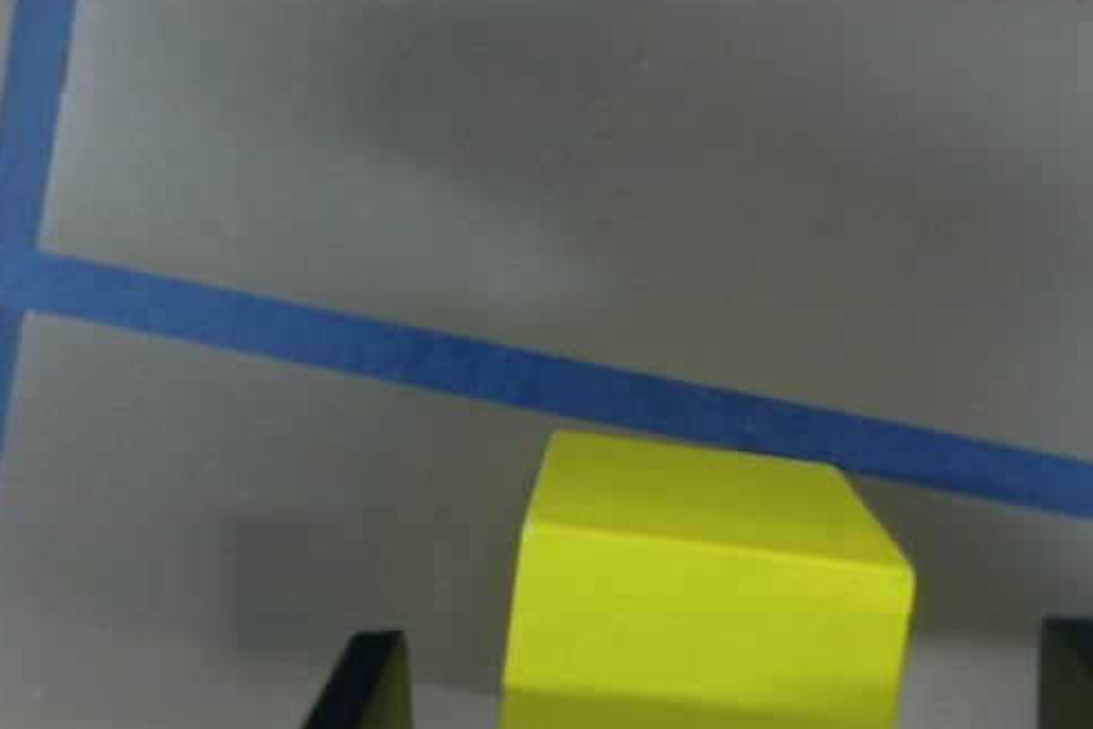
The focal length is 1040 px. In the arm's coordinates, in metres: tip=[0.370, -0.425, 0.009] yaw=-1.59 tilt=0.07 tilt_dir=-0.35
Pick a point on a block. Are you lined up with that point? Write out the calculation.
Block: pixel (711, 607)
Spot straight below the gripper: (716, 648)
Gap right in the picture ≈ -0.003 m
Gap up in the picture ≈ 0.019 m
Picture right, in the arm's axes = (cos(yaw), sin(yaw)) = (cos(-1.59), sin(-1.59)) = (-0.019, -1.000)
Picture up, in the arm's axes = (-sin(yaw), cos(yaw)) = (1.000, -0.019)
Move = gap right × picture right + gap up × picture up = -0.003 × (-0.019, -1.000) + 0.019 × (1.000, -0.019) = (0.019, 0.003) m
Target = tip + move = (0.370, -0.425) + (0.019, 0.003) = (0.389, -0.422) m
Length of the move = √(0.019² + 0.003²) = 0.019 m
Lined up (within 0.02 m)? 0.019 < 0.02, so yes
